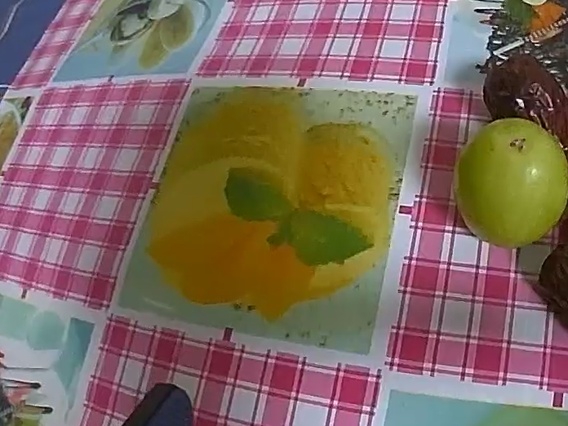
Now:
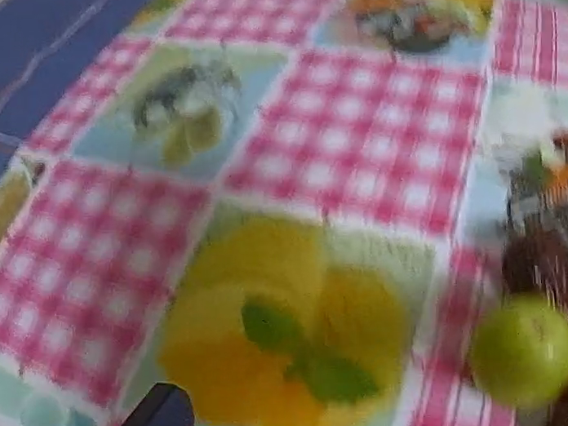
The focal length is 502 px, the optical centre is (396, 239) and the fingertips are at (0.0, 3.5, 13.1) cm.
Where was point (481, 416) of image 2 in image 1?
[477, 259]
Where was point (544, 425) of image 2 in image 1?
[545, 260]
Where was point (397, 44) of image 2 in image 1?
out of view
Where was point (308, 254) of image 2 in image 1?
[286, 120]
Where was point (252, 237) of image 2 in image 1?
[229, 114]
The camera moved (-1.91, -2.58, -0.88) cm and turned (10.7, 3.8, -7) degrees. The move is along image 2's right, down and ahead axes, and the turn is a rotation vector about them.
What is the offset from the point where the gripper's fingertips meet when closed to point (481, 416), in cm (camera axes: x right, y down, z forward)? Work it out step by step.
In image 1: (477, 259)
Lens distortion: too large to triangulate
Depth ≈ 19.1 cm
Right of the camera ≈ 3.4 cm
Down from the camera ≈ 7.1 cm
Offset = (right, down, depth) − fingertips = (3.4, 7.1, 19.1) − (0.0, 3.5, 13.1) = (3.4, 3.6, 6.0) cm
Between the fingers? no
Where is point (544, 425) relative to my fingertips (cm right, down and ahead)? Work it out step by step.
In image 1: (545, 260)
Lens distortion: too large to triangulate
Depth ≈ 17.8 cm
Right of the camera ≈ 5.7 cm
Down from the camera ≈ 7.1 cm
Offset = (right, down, depth) − fingertips = (5.7, 7.1, 17.8) − (0.0, 3.5, 13.1) = (5.7, 3.6, 4.7) cm
Between the fingers? no
